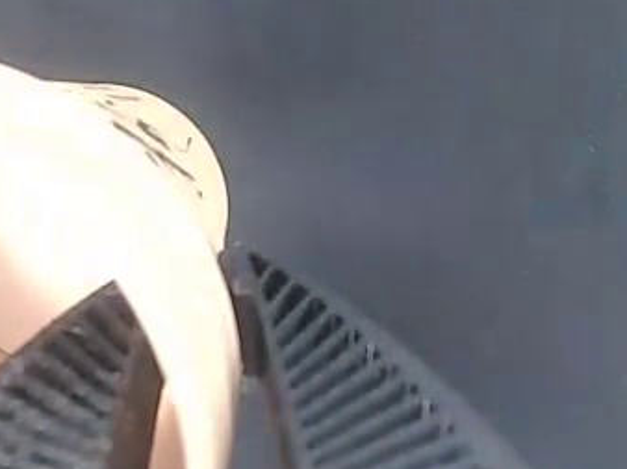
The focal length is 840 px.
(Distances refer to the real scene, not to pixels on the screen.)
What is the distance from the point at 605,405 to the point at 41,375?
10.27 inches

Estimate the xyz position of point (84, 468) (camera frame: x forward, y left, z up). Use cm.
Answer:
(9.1, 2.4, -2.4)

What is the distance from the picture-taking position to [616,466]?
32.1 cm

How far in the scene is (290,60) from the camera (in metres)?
0.288

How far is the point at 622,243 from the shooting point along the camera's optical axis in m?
0.317

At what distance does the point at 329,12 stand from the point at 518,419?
0.526 feet

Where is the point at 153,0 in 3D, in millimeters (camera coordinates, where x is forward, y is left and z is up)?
(278, 54, 79)

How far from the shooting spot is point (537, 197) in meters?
0.309

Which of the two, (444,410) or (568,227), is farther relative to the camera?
(568,227)

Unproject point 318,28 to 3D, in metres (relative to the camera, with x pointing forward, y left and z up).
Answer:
(0.289, -0.002, 0.072)

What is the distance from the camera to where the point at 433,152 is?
30.1 centimetres

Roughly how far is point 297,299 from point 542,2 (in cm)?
21.9

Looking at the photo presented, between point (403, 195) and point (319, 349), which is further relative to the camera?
point (403, 195)

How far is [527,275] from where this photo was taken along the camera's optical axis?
0.310 m

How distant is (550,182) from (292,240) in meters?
0.097

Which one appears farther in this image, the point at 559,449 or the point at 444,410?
the point at 559,449

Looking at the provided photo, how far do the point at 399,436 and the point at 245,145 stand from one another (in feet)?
0.658

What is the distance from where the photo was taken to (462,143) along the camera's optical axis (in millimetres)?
302

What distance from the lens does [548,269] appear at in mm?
312

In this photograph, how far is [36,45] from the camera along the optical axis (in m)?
0.271
